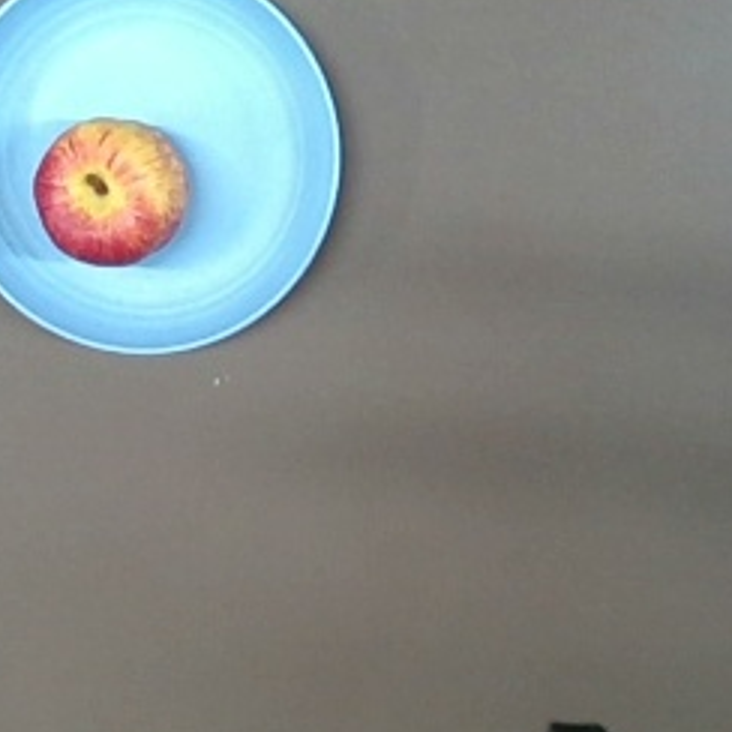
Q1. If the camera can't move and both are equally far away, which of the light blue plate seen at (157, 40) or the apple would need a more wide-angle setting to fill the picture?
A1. The light blue plate.

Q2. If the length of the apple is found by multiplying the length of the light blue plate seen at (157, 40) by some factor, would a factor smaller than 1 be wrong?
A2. No.

